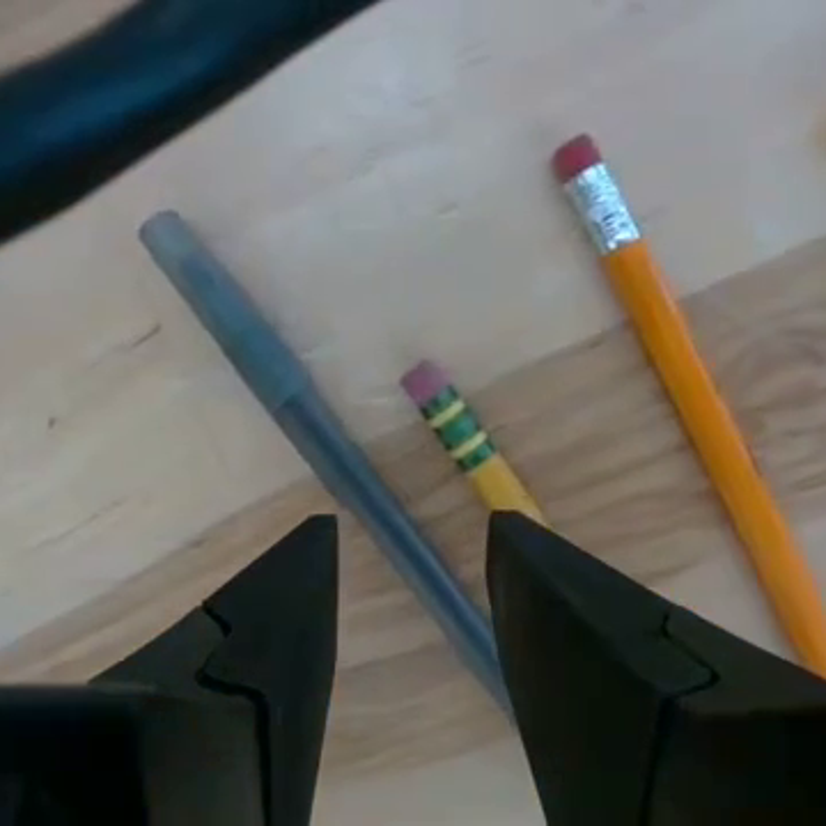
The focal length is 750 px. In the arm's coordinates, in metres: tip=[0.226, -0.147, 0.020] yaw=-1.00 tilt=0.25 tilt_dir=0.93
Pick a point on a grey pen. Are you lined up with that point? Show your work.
Grey pen: at (301, 425)
Going straight down, the gripper lands at: (418, 500)
Error right in the picture ≈ -0.021 m
Error up in the picture ≈ 0.015 m
Picture right, in the arm's axes = (cos(yaw), sin(yaw)) = (cos(-1.00), sin(-1.00)) = (0.540, -0.841)
Picture up, in the arm's axes = (-sin(yaw), cos(yaw)) = (0.841, 0.540)
Move = error right × picture right + error up × picture up = -0.021 × (0.540, -0.841) + 0.015 × (0.841, 0.540) = (0.001, 0.026) m
Target = tip + move = (0.226, -0.147) + (0.001, 0.026) = (0.227, -0.121) m
Length of the move = √(0.001² + 0.026²) = 0.026 m
Lined up (within 0.02 m)? 0.026 ≥ 0.02, so no
